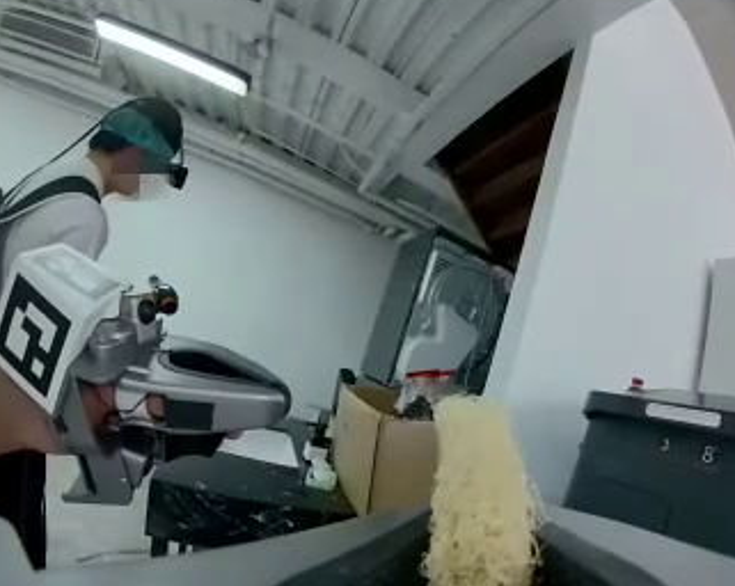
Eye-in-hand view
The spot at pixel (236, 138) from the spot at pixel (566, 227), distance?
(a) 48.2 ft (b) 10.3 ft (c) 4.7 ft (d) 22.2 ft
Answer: b
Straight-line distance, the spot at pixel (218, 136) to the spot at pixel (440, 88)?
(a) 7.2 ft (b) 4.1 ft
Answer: a
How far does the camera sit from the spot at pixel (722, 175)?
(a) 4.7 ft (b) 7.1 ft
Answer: a
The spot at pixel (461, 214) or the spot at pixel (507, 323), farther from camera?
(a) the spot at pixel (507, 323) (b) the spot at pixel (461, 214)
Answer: b
